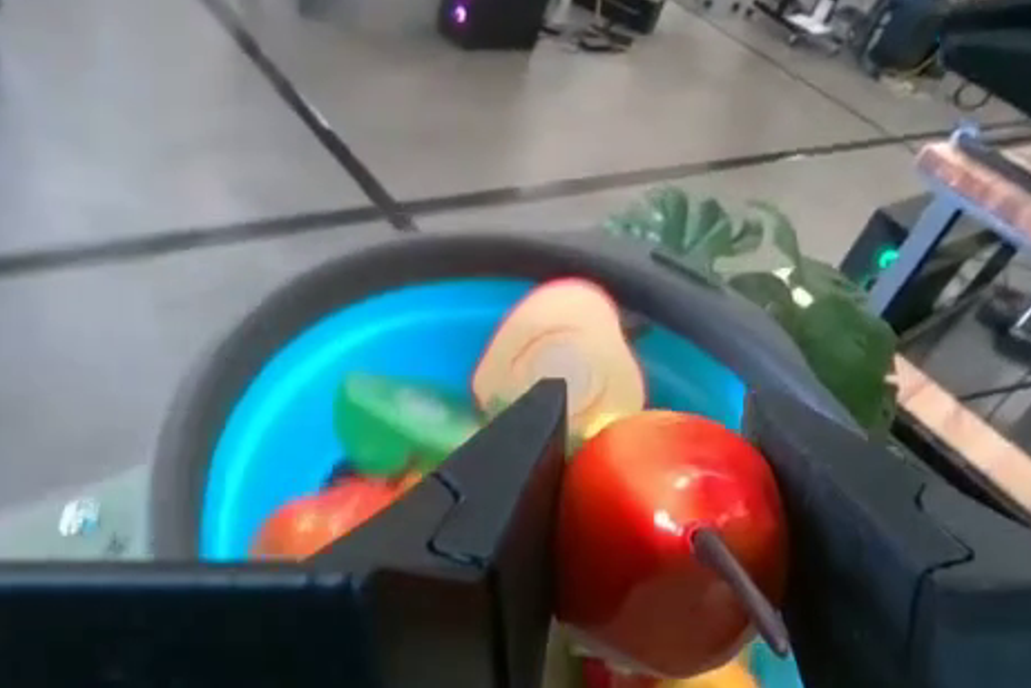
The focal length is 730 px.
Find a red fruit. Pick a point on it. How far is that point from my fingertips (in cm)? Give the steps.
Where the fingertips would meet: pixel (653, 427), depth ≈ 11.0 cm
Red fruit: pixel (668, 476), depth ≈ 8.0 cm
Forward = object depth - fingertip depth = 8.0 - 11.0 = -3.0 cm
Right of the fingertips ≈ -0.1 cm
Down from the fingertips ≈ 0.0 cm
Straight-line distance = √(forward² + right² + down²) = √((-3.0)² + (-0.1)² + 0.0²) = 3.0 cm
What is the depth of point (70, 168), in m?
1.870
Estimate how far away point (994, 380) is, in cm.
227.8
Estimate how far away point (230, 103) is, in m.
2.397
